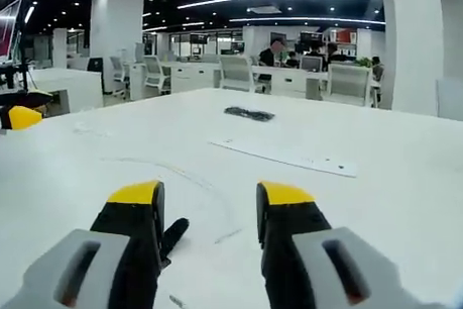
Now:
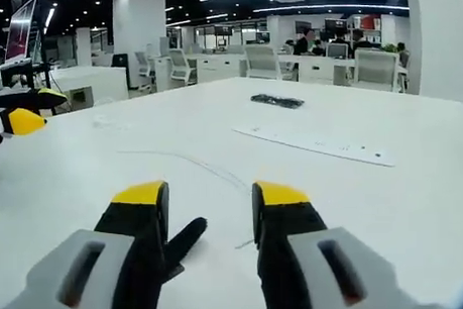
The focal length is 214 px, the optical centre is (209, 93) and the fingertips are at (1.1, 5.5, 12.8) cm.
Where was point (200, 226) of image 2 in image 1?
[183, 225]
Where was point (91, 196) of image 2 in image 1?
[75, 200]
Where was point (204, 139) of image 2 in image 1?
[181, 149]
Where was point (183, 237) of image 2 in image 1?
[169, 236]
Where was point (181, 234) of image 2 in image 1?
[167, 233]
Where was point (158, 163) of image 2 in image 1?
[138, 170]
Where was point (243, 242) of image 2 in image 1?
[220, 239]
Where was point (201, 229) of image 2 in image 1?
[183, 228]
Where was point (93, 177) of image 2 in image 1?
[75, 183]
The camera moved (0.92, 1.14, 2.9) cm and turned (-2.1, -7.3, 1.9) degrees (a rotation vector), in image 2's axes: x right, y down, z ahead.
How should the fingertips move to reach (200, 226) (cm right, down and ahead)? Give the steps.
Same point in image 1: (183, 225)
Lens distortion: too large to triangulate
Estimated depth ~ 15.7 cm
Right of the camera ~ -0.8 cm
Down from the camera ~ 11.3 cm
From the fingertips = (right, down, depth) - fingertips = (-0.8, 11.3, 15.7) - (1.1, 5.5, 12.8) = (-1.9, 5.8, 2.9) cm
If I closed now, would that point be between the fingertips? no
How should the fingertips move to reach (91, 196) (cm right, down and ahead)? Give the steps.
Same point in image 1: (75, 200)
Lens distortion: too large to triangulate
Estimated depth ~ 20.4 cm
Right of the camera ~ -14.0 cm
Down from the camera ~ 12.2 cm
From the fingertips = (right, down, depth) - fingertips = (-14.0, 12.2, 20.4) - (1.1, 5.5, 12.8) = (-15.1, 6.7, 7.6) cm
If I closed now, would that point be between the fingertips? no
